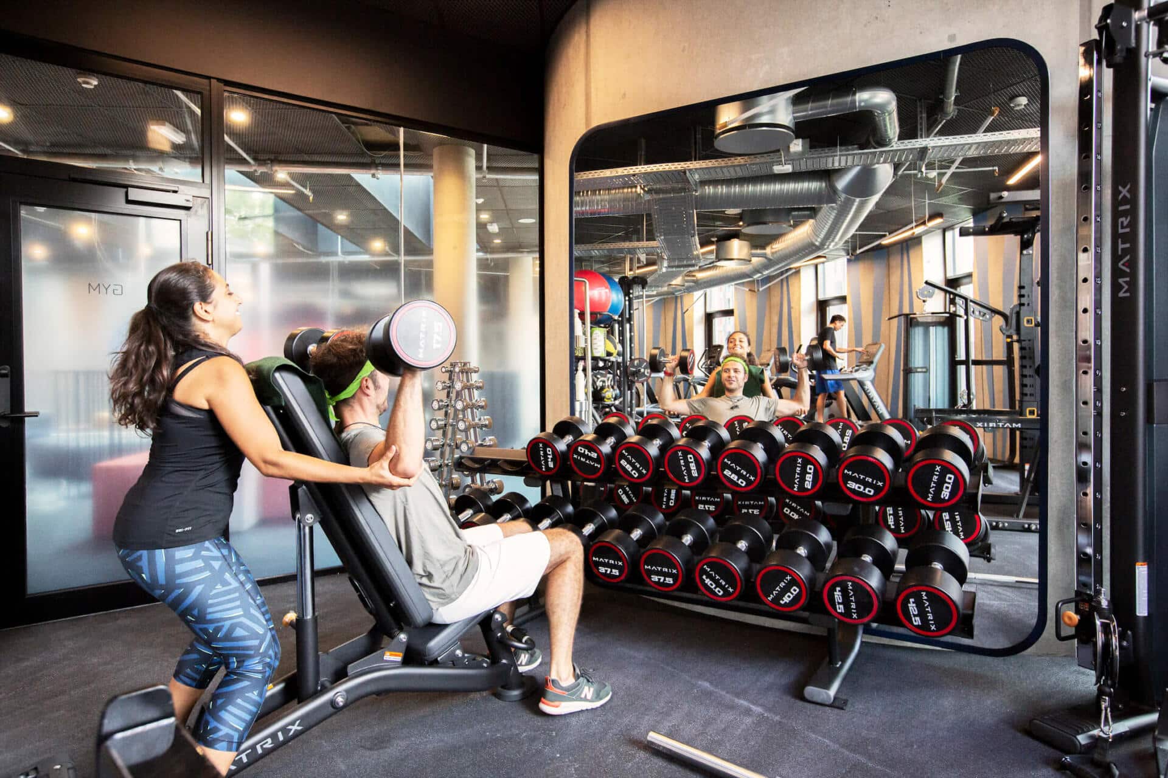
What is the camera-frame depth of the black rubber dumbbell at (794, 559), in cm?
214.6
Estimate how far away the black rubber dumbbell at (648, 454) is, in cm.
252.3
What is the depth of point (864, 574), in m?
2.05
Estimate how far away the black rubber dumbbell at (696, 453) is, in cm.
243.2
